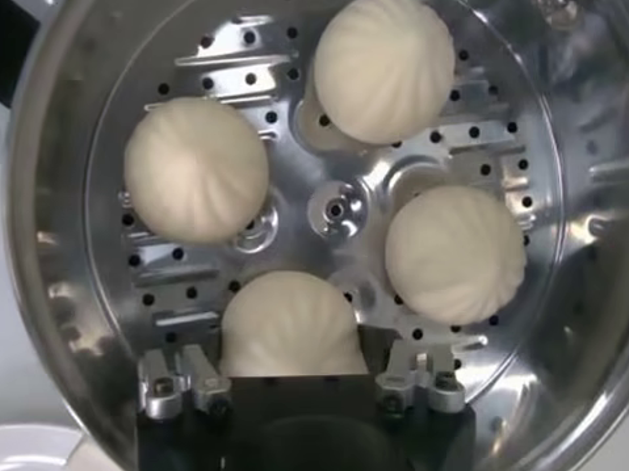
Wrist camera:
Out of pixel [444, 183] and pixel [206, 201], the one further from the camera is pixel [444, 183].
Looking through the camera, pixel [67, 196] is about 0.208 m away.
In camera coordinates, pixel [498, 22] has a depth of 0.247 m.
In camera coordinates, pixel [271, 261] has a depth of 0.242 m.
